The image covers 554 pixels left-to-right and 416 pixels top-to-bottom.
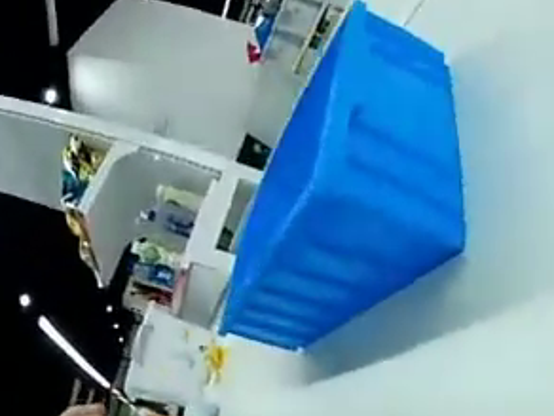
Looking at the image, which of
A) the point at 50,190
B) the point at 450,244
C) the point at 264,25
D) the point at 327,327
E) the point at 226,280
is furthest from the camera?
the point at 264,25

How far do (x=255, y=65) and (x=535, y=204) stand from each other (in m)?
3.223

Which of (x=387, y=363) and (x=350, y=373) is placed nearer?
(x=387, y=363)

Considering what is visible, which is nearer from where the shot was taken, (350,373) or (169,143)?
(350,373)

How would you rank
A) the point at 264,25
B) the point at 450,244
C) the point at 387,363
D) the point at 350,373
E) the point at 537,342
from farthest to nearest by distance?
the point at 264,25 > the point at 350,373 > the point at 387,363 > the point at 450,244 > the point at 537,342

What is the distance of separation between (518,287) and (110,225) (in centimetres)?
147.9

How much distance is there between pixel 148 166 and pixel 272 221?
108.0 cm

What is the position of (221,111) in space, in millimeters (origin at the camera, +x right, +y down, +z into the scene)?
(-414, -743, 2953)

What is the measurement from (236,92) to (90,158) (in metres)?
1.841

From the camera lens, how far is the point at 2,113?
1245 millimetres

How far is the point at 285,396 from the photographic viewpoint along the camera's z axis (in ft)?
1.068

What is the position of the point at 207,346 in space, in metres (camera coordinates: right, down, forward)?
(-0.199, 0.387, 1.071)

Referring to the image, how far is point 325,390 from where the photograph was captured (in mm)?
249

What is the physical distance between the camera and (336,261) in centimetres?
18.8

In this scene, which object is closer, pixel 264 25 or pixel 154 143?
pixel 154 143

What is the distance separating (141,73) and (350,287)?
3066 mm

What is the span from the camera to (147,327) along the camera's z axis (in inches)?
45.51

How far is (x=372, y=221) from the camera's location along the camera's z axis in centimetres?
15.7

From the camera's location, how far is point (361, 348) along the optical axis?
0.736ft

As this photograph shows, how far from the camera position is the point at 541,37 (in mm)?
150

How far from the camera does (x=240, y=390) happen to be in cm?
54.1

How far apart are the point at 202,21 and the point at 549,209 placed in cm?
377.0

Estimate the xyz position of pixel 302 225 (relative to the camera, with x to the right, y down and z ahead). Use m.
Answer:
(0.011, 0.007, 0.166)
